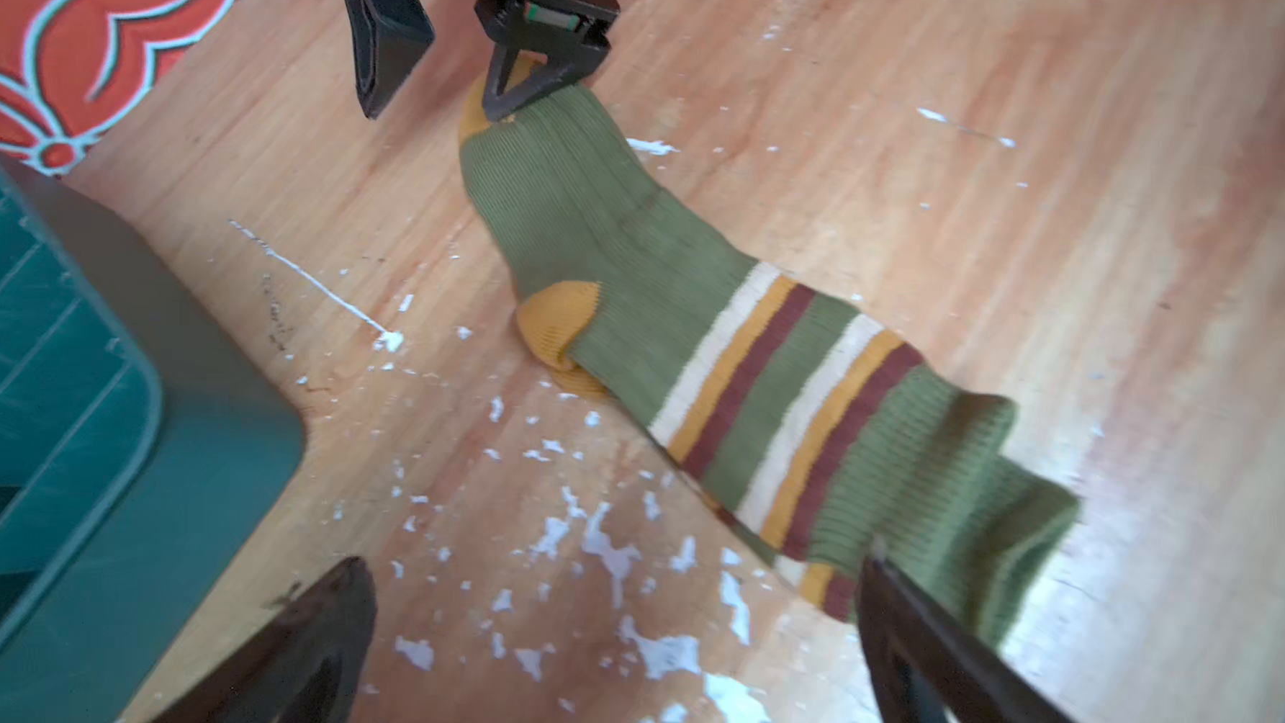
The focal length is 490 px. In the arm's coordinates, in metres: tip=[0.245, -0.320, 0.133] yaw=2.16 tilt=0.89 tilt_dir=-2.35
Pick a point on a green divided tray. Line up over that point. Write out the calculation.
Green divided tray: pixel (106, 443)
Going straight down, the gripper lands at: (672, 554)
Error right in the picture ≈ -0.248 m
Error up in the picture ≈ 0.043 m
Picture right, in the arm's axes = (cos(yaw), sin(yaw)) = (cos(2.16), sin(2.16)) = (-0.556, 0.831)
Picture up, in the arm's axes = (-sin(yaw), cos(yaw)) = (-0.831, -0.556)
Move = error right * picture right + error up * picture up = -0.248 * (-0.556, 0.831) + 0.043 * (-0.831, -0.556) = (0.102, -0.230) m
Goal = tip + move = (0.245, -0.320) + (0.102, -0.230) = (0.347, -0.550) m
Length of the move = sqrt(0.102^2 + (-0.230)^2) = 0.252 m
Lined up before moving (within 0.02 m)? 0.252 >= 0.02, so no
